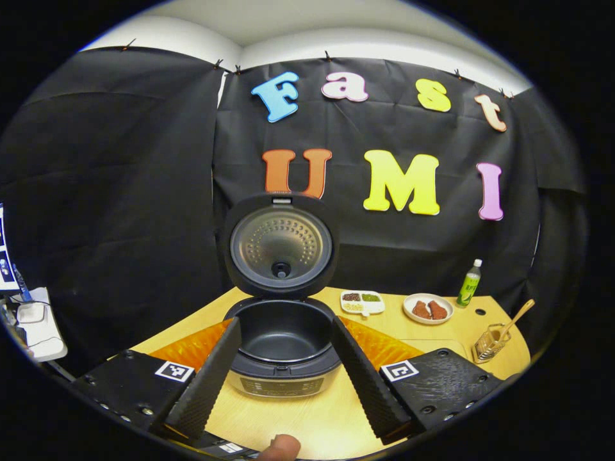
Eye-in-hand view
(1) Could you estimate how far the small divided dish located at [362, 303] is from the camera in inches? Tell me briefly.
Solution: Estimated at 25.4 in.
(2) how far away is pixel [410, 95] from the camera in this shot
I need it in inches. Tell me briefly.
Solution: 26.5 in from the camera.
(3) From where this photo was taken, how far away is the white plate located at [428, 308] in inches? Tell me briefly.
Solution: Close to 22.0 in.
